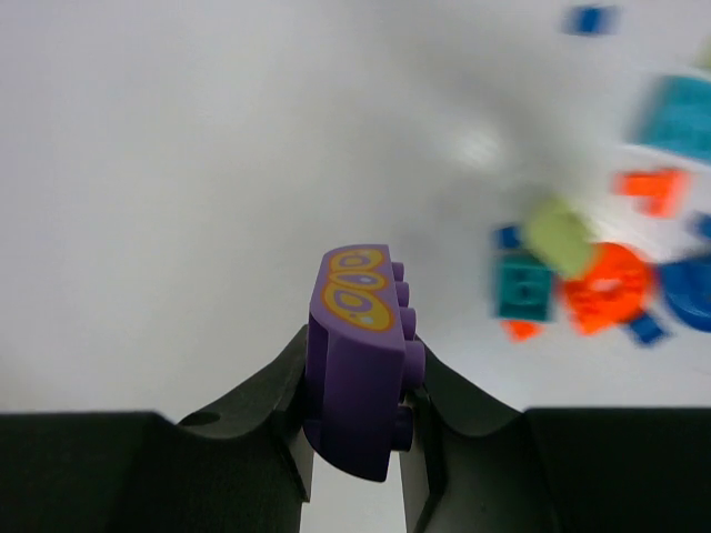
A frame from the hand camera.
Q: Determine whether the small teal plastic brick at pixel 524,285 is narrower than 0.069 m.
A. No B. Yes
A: B
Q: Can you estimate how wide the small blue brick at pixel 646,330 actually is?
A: 0.015 m
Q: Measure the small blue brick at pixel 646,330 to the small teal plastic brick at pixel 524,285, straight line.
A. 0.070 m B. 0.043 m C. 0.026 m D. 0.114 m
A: A
